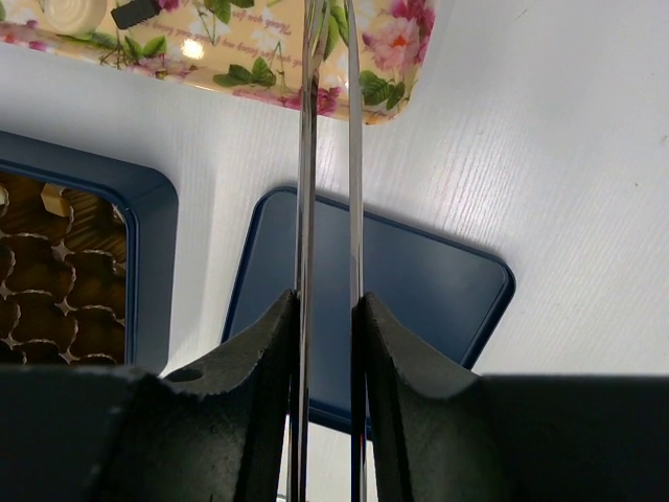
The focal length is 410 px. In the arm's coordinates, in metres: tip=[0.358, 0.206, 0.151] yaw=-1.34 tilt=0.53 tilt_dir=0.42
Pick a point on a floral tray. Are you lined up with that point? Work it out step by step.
Floral tray: at (237, 47)
Going straight down, the gripper lands at: (354, 210)
Gap right in the picture ~ -0.071 m
Gap up in the picture ~ 0.098 m
Picture right, in the arm's axes = (cos(yaw), sin(yaw)) = (cos(-1.34), sin(-1.34)) = (0.229, -0.973)
Picture up, in the arm's axes = (-sin(yaw), cos(yaw)) = (0.973, 0.229)
Move = gap right * picture right + gap up * picture up = -0.071 * (0.229, -0.973) + 0.098 * (0.973, 0.229) = (0.079, 0.092) m
Target = tip + move = (0.358, 0.206) + (0.079, 0.092) = (0.437, 0.298) m
Distance to move = sqrt(0.079**2 + 0.092**2) = 0.121 m
Lined up (within 0.02 m)? 0.121 >= 0.02, so no
